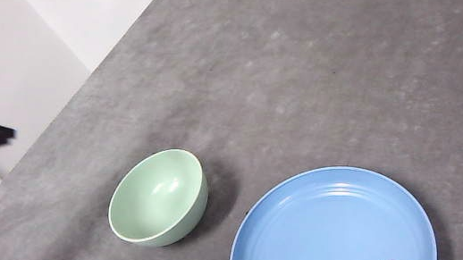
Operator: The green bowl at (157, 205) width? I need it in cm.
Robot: 13.1
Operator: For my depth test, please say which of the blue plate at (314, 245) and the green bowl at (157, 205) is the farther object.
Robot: green bowl
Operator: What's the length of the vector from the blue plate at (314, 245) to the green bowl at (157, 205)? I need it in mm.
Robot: 236
